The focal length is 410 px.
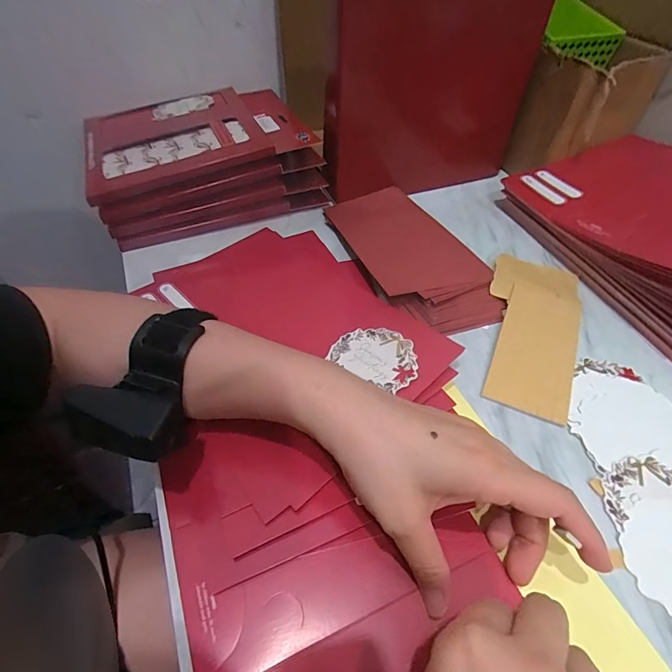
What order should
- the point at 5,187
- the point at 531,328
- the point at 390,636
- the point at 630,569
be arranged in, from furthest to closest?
1. the point at 5,187
2. the point at 531,328
3. the point at 630,569
4. the point at 390,636

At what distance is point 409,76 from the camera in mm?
510

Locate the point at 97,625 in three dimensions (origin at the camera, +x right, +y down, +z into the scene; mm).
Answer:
(-141, 171, 240)

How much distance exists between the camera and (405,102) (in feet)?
1.810

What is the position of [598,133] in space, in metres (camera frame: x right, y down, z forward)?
(0.303, -0.233, 0.469)

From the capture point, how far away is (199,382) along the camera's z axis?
9.69 inches

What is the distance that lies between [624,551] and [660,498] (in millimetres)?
48

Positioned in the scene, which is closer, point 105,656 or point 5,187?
point 105,656

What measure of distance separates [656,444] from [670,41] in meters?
0.430

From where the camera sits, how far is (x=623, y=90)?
0.435 meters

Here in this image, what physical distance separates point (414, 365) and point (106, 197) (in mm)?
321

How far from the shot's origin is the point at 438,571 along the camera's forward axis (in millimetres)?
216

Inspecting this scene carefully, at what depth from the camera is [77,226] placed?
1.942ft

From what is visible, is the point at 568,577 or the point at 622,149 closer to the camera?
the point at 568,577

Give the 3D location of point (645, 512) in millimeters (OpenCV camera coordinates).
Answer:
(197, 112, 259)

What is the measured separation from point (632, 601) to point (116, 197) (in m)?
0.492

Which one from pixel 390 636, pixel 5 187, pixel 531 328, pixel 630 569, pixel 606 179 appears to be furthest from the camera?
pixel 5 187

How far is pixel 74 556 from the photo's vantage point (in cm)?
24.8

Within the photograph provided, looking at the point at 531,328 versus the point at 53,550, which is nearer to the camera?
the point at 53,550

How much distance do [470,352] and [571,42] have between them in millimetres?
392

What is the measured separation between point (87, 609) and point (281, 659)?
12.3 centimetres

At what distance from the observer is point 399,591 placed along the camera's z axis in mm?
231

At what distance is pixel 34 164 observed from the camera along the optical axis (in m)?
0.527
